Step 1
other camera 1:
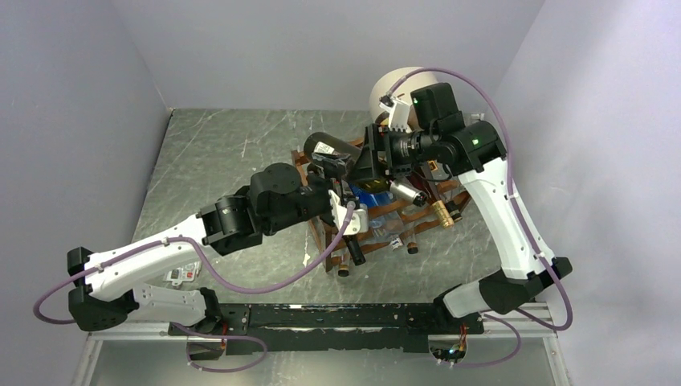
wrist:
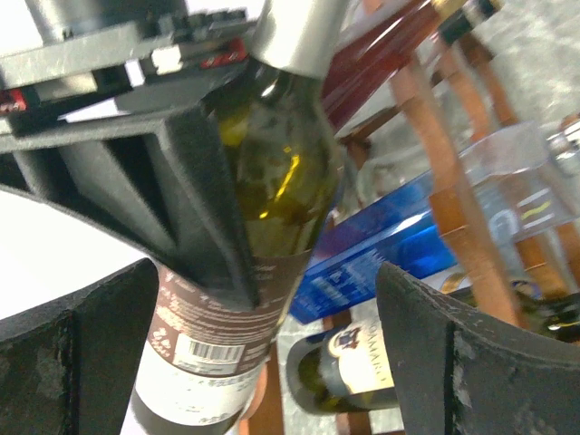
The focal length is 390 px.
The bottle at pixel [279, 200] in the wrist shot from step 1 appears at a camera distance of 13.6 centimetres.
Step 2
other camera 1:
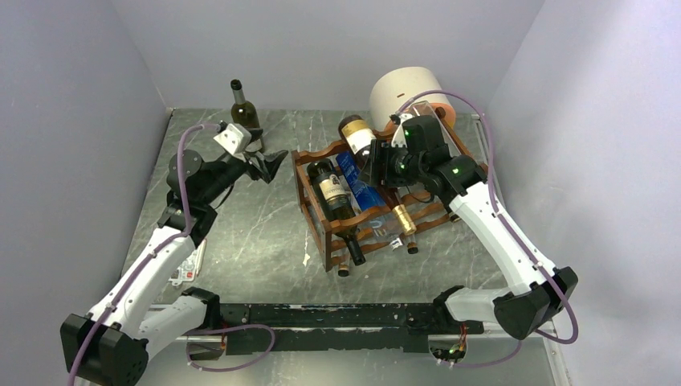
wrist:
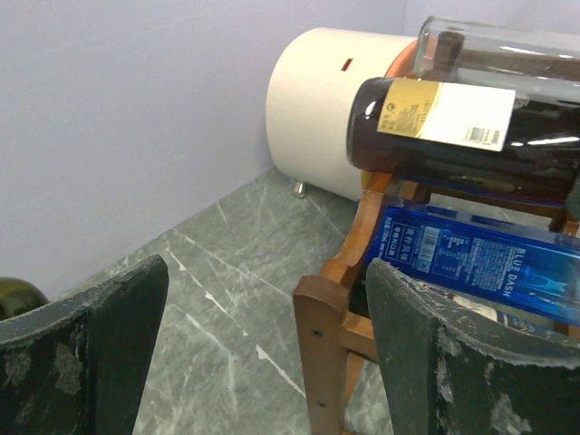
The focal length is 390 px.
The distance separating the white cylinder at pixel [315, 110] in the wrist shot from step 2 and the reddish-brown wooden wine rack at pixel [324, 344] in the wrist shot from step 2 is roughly 35.3 centimetres.
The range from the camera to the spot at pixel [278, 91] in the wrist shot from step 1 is 13.0 centimetres.
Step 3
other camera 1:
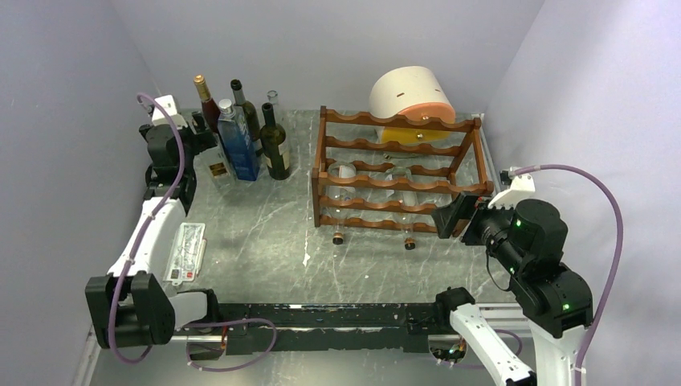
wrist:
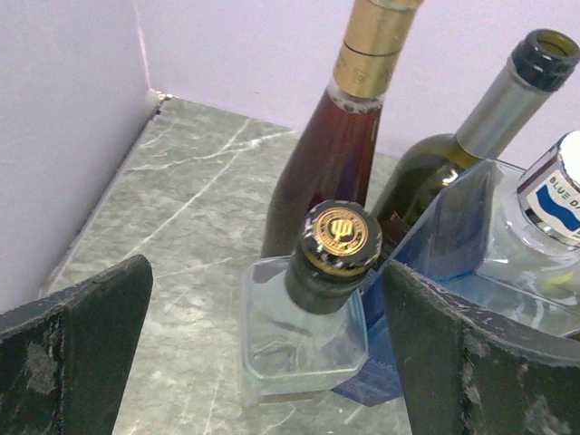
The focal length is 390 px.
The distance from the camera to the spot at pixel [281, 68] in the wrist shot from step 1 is 12.8 centimetres.
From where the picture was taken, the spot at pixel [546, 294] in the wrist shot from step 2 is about 31.0 centimetres away.
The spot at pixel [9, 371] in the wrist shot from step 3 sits 7.0 centimetres from the camera.
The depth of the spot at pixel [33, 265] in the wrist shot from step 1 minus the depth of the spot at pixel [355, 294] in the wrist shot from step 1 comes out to 20.4 centimetres.
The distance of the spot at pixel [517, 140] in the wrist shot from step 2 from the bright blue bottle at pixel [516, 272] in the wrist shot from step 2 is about 12.0 centimetres.
